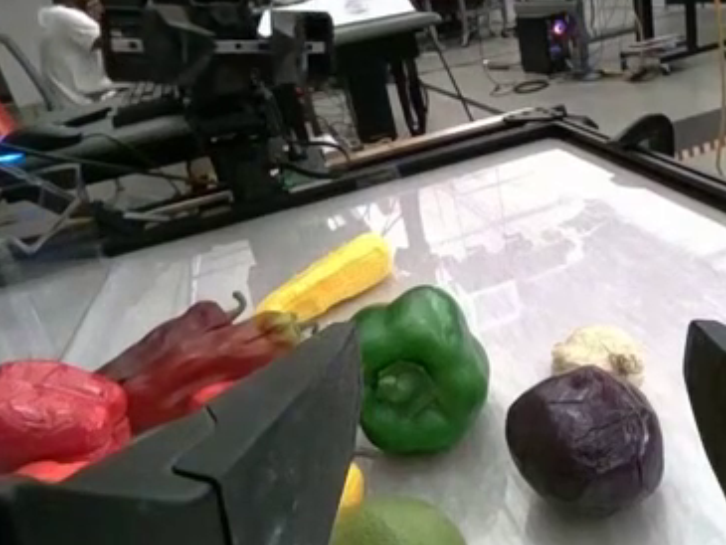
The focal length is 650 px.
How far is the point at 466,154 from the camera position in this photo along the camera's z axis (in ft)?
2.607

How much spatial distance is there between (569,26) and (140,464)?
549.3cm

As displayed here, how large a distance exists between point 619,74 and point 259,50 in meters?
4.862

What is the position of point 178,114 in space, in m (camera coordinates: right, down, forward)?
(-0.311, -0.273, 1.172)

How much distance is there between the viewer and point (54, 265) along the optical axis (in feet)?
2.467

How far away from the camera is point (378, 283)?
0.531 meters

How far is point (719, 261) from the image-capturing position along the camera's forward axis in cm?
42.5

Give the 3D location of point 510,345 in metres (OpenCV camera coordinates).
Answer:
(0.094, 0.046, 0.404)

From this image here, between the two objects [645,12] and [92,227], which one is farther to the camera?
[645,12]

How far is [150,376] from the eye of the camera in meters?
0.434

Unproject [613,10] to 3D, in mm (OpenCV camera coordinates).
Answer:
(2116, -2217, 5150)

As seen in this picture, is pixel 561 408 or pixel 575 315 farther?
pixel 575 315

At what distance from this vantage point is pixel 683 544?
247mm

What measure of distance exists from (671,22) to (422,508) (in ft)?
18.550

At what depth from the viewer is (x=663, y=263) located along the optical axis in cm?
44.2

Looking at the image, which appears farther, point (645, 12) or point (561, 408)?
point (645, 12)

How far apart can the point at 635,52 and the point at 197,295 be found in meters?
5.075

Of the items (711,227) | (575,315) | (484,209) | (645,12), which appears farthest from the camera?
(645,12)

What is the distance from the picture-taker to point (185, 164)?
115.0cm

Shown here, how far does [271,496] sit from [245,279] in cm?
53.5

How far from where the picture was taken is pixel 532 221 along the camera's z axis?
1.851 feet

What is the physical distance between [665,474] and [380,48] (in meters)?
1.067

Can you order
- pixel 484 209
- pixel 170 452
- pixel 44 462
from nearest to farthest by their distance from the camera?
pixel 170 452, pixel 44 462, pixel 484 209
